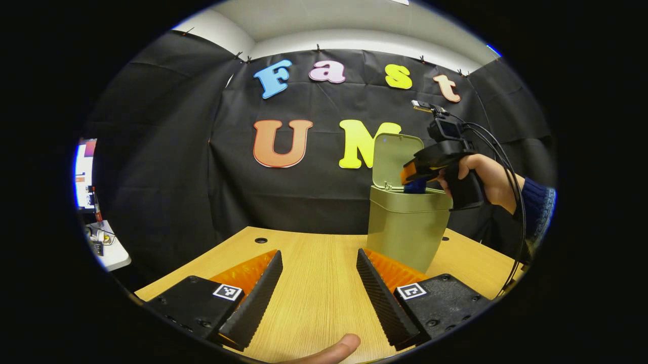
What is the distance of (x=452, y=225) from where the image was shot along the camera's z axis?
68.7 centimetres

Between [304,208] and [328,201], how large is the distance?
0.395 feet

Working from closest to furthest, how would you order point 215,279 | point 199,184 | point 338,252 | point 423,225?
point 215,279 → point 423,225 → point 338,252 → point 199,184

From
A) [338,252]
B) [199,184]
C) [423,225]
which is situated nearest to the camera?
[423,225]

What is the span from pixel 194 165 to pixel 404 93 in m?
1.250

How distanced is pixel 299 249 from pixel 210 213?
528 millimetres

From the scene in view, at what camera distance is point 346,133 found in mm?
772

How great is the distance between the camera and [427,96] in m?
0.735

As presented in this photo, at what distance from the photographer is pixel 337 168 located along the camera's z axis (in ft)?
2.528

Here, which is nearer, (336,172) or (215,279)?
(215,279)

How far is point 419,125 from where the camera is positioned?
0.760 m

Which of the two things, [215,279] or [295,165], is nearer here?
[215,279]

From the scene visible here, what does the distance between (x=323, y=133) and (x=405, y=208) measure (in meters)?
0.617

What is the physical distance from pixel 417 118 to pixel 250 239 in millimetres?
1114

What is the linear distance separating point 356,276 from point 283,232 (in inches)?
14.72

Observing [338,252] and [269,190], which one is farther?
[269,190]

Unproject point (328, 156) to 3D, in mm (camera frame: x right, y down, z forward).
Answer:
(32, -163, 770)

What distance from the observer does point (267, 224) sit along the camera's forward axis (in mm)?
751

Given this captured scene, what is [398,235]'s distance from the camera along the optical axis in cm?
29.2

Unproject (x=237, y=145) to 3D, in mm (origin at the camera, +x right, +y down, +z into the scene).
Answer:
(-427, -233, 721)

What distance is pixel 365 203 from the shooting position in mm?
756

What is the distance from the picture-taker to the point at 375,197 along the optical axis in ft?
1.296

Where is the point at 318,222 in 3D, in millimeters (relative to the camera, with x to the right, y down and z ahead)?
(-14, 197, 758)
